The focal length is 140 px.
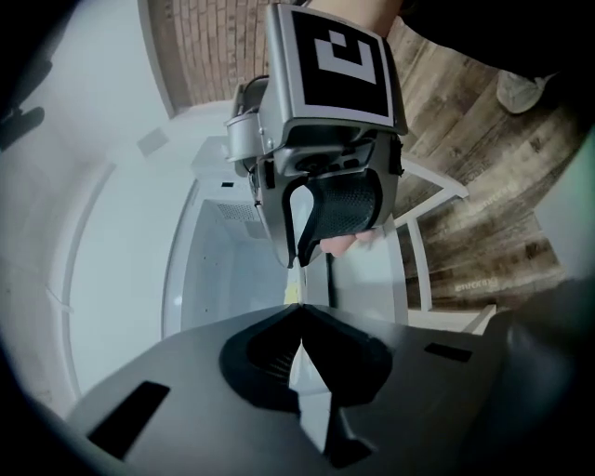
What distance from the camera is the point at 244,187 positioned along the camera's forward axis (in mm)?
231

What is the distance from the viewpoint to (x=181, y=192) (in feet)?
1.824

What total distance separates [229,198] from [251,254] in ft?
0.836

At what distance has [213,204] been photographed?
8.95 inches

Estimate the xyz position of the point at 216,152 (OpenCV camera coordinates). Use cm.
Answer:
(-14.9, -14.9, 20.7)

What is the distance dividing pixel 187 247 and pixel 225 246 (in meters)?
0.194

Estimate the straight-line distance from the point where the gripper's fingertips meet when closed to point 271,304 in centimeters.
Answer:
34.9

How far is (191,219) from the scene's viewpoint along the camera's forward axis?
192 millimetres

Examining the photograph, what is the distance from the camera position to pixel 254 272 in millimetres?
428

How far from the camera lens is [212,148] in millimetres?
209

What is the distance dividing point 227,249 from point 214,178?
0.220 m

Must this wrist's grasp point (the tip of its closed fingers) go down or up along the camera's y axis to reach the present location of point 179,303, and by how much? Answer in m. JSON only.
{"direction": "down", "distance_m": 0.039}

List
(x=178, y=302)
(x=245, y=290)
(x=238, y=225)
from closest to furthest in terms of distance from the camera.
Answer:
1. (x=178, y=302)
2. (x=238, y=225)
3. (x=245, y=290)

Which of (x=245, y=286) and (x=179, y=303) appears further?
(x=245, y=286)

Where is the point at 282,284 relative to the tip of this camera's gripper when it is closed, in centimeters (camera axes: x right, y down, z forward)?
(-6.5, 10.3, 32.8)

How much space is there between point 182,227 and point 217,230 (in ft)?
0.344

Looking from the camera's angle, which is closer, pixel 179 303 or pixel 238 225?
pixel 179 303

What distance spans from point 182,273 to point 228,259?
236mm

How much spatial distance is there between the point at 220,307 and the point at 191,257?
0.227 metres

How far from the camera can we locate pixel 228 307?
362mm

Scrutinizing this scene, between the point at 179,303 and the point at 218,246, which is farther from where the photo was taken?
the point at 218,246

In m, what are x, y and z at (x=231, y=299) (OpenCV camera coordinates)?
(-0.204, 0.191, 0.378)

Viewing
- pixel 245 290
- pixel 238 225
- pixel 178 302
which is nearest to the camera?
pixel 178 302

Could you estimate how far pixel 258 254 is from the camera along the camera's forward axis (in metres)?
0.447

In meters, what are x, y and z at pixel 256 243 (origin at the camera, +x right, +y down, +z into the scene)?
(-0.135, 0.020, 0.425)

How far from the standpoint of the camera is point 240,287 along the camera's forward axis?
401 millimetres
